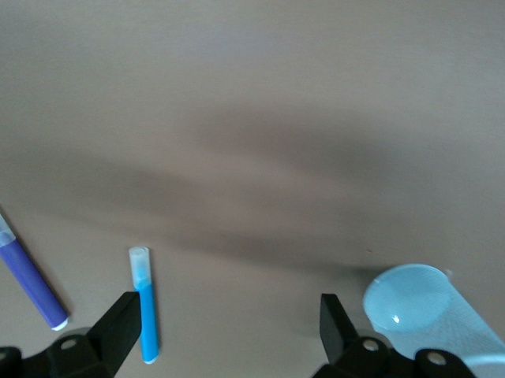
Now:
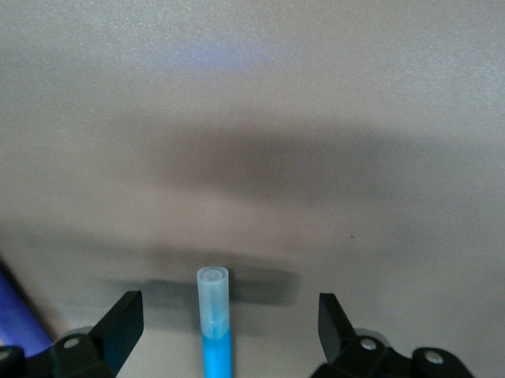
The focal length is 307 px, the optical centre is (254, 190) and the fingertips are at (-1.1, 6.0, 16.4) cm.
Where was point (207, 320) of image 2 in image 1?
[135, 278]
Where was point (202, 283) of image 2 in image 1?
[131, 256]
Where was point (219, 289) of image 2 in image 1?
[142, 259]
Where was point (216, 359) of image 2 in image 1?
[142, 301]
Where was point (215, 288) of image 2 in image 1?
[140, 259]
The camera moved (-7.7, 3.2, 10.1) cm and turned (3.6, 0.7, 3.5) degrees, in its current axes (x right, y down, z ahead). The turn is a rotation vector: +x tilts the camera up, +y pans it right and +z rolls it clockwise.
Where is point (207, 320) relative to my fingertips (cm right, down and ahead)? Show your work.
In image 1: (135, 278)
Lens distortion: small
With the camera's turn undone = (135, 278) rotated by (-3.6, -0.7, -3.5) degrees = (134, 307)
Shift in x = 134 - 207 = -73 px
Pixels from centre = 134 - 254 = -120 px
Depth = (focal length × move right - pixels from centre × move ahead) / shift = (307 × (-7.7) - (-120) × 10.1) / (-73) = (-2363.9 - (-1212)) / (-73) = -1151.9 / (-73) = 15.8 cm
Right of the camera = (x - centre x) × depth / focal length = (207 - 254) × 15.8 / 307 = -2.4 cm
Down from the camera = (y - centre y) × depth / focal length = (320 - 190) × 15.8 / 307 = 6.7 cm
From the fingertips = (right, down, depth) - fingertips = (-2.4, 6.7, 15.8) - (-1.1, 6.0, 16.4) = (-1.3, 0.7, -0.6) cm
Would the fingertips close on that exact spot? yes
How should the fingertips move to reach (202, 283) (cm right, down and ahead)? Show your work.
In image 1: (131, 256)
Lens distortion: small
With the camera's turn undone = (131, 256) rotated by (-3.6, -0.7, -3.5) degrees = (130, 285)
Shift in x = 130 - 202 = -72 px
Pixels from centre = 130 - 254 = -124 px
Depth = (focal length × move right - pixels from centre × move ahead) / shift = (307 × (-7.7) - (-124) × 10.1) / (-72) = (-2363.9 - (-1252.4)) / (-72) = -1111.5 / (-72) = 15.4 cm
Right of the camera = (x - centre x) × depth / focal length = (202 - 254) × 15.4 / 307 = -2.6 cm
Down from the camera = (y - centre y) × depth / focal length = (283 - 190) × 15.4 / 307 = 4.7 cm
From the fingertips = (right, down, depth) - fingertips = (-2.6, 4.7, 15.4) - (-1.1, 6.0, 16.4) = (-1.5, -1.3, -1.0) cm
Would the fingertips close on that exact spot? maybe
